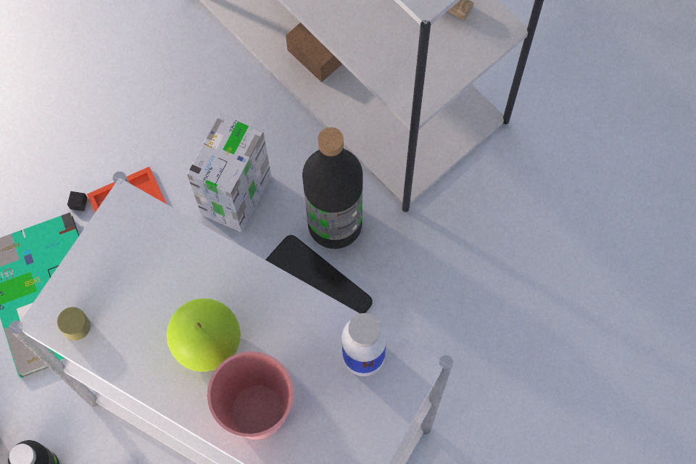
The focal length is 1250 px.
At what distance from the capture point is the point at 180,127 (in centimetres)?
179.4

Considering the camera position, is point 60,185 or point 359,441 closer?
point 359,441

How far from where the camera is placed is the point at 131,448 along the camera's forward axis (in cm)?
164.8

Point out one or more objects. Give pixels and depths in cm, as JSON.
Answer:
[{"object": "block", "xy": [77, 201], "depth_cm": 173.7}]

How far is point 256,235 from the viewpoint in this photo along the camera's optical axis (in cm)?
174.1

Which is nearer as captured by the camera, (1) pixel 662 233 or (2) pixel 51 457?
(2) pixel 51 457

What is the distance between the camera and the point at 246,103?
71.08 inches

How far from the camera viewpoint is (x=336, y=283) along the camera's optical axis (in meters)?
1.710

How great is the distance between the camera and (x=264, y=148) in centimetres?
166.5

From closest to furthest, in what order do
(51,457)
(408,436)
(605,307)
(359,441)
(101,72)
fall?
(359,441), (408,436), (51,457), (605,307), (101,72)

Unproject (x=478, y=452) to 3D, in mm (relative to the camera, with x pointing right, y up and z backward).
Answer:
(171, -289, -1643)

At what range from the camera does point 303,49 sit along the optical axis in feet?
5.794

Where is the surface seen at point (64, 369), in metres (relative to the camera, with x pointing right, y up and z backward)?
(-0.333, -0.161, -1.470)

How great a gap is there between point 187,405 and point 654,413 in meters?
0.695

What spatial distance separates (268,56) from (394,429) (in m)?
0.740

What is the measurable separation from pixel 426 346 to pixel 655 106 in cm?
48.7

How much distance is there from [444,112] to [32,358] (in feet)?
2.177

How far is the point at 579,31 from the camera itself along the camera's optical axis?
1839mm
